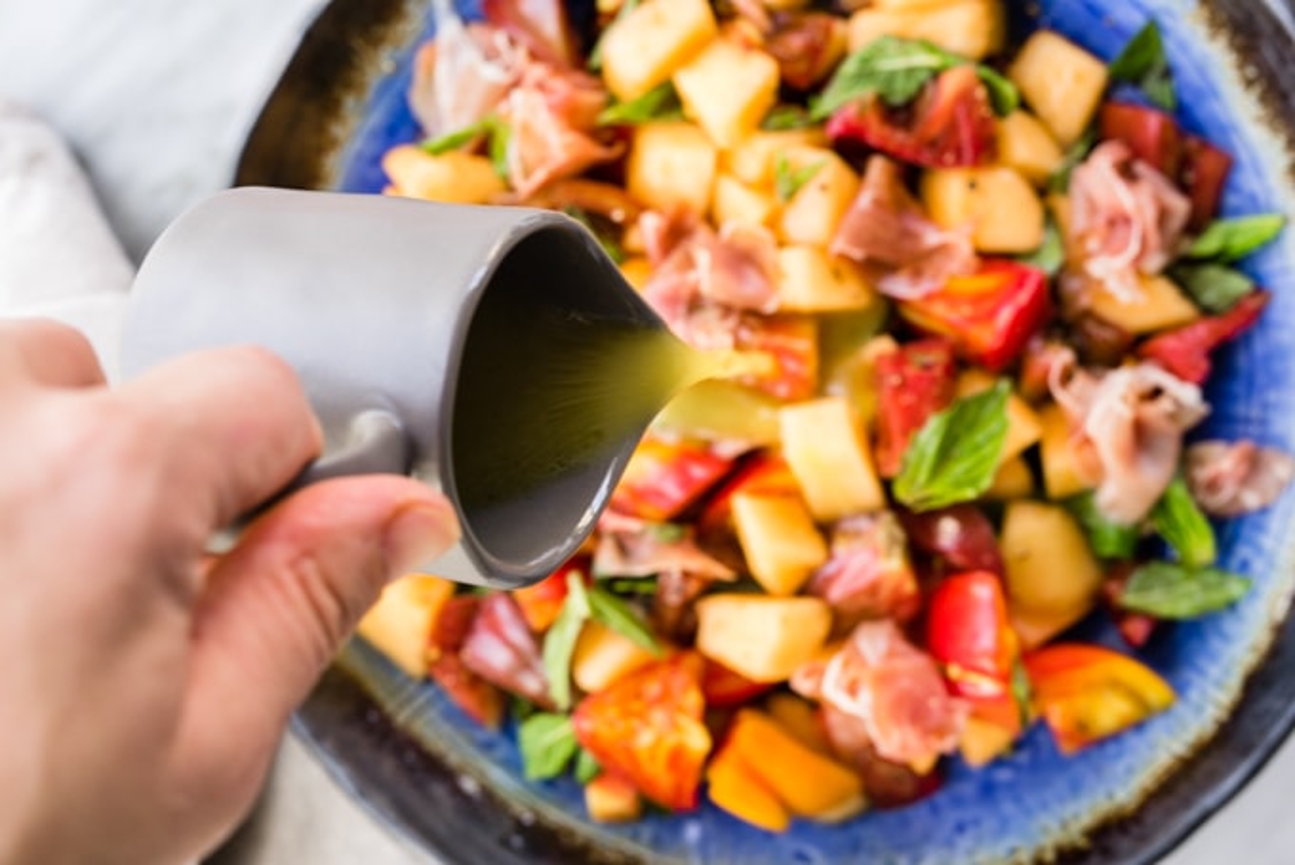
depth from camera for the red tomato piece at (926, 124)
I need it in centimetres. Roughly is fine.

about 50 cm

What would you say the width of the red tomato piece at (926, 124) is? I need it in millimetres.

about 20 mm

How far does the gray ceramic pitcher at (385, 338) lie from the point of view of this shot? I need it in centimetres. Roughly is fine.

about 35 cm

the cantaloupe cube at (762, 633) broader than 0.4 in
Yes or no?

yes

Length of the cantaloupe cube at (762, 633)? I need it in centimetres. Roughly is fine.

about 3 cm

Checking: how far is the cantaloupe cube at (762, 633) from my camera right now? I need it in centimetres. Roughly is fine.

about 50 cm

